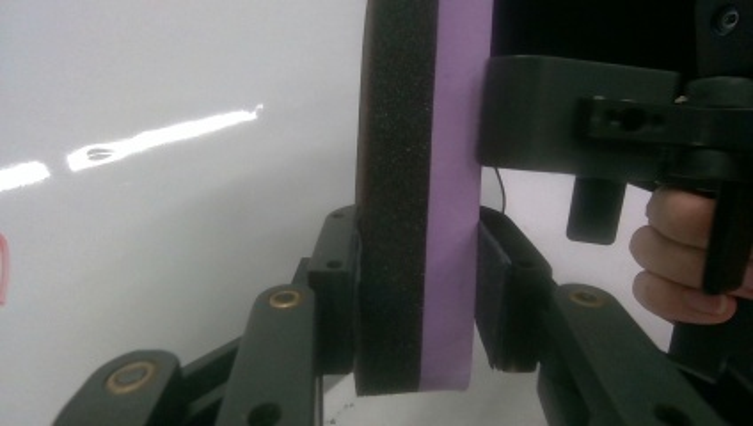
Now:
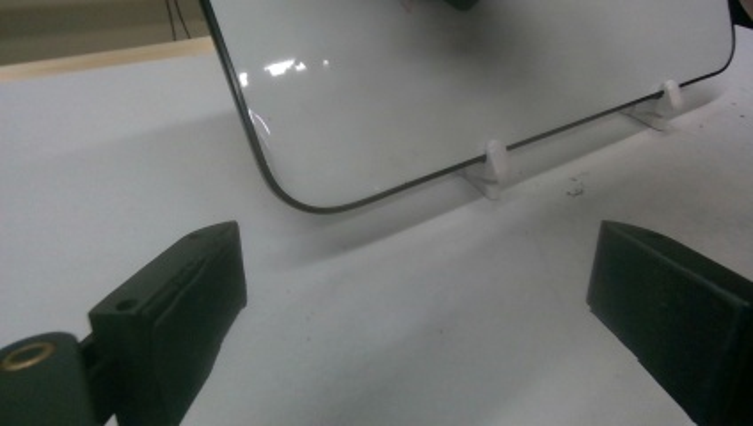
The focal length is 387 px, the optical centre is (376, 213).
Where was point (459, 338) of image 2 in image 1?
out of view
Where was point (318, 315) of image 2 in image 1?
out of view
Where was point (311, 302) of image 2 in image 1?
out of view
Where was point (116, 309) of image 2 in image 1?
on the gripper
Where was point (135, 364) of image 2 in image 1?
on the gripper
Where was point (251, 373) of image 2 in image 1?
out of view
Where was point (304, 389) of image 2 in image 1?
out of view
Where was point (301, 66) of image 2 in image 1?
out of view
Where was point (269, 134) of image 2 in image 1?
out of view
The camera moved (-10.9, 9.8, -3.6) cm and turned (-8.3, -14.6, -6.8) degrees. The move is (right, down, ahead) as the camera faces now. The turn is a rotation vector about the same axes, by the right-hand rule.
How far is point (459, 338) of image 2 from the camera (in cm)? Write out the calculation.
In image 1: out of view, so can't triangulate
Depth by eye ~ 17.0 cm
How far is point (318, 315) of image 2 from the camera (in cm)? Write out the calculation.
In image 1: out of view, so can't triangulate
Depth by eye ~ 17.6 cm
